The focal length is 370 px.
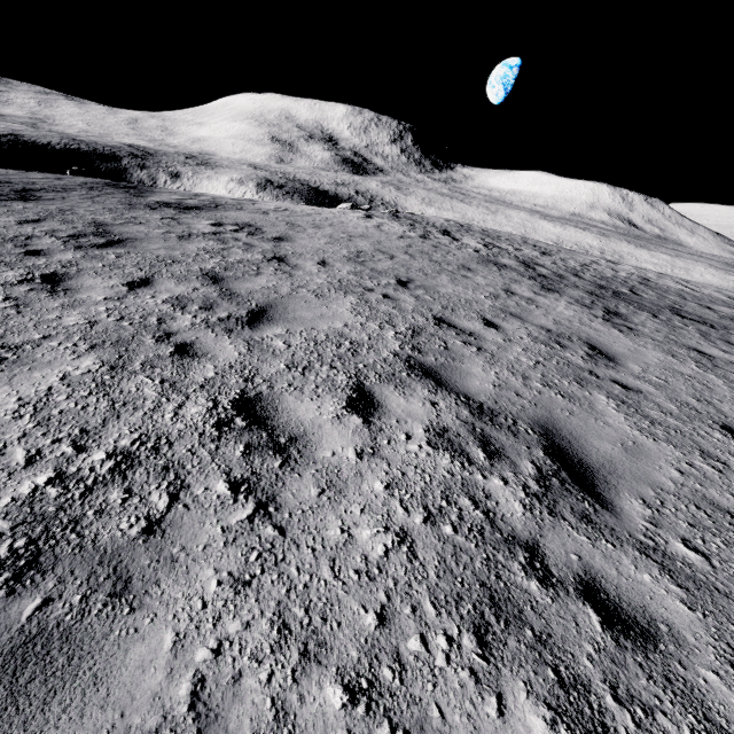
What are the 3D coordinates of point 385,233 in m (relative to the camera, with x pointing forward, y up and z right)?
(15.14, 5.51, 0.78)

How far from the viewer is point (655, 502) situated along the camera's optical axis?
3016mm

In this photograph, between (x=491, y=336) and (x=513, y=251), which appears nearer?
(x=491, y=336)

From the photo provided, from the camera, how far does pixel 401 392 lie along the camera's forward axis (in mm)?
3871

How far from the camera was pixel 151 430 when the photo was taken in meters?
2.76

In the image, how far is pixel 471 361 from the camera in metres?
4.98

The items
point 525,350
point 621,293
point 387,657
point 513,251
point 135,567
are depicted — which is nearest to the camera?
point 387,657

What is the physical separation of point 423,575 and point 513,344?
15.4ft

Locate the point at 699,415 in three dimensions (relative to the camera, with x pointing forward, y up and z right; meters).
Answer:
(4.84, -0.64, 4.38)

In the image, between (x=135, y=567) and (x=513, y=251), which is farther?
(x=513, y=251)

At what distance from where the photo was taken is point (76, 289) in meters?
4.84

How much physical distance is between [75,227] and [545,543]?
378 inches

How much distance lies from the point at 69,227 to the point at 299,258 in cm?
460

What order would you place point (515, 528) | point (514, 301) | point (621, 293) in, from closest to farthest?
1. point (515, 528)
2. point (514, 301)
3. point (621, 293)

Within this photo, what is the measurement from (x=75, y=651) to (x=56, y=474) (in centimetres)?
118

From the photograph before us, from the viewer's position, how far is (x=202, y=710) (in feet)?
4.66

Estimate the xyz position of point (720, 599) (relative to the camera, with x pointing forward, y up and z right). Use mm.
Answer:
(2285, -1446, 2203)

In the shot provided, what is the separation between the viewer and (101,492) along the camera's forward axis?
7.26 ft

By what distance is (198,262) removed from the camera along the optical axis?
693 cm

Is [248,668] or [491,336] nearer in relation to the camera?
[248,668]

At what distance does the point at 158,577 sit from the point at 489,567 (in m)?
1.81

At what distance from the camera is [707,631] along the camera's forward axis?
6.79ft

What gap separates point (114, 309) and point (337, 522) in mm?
4069
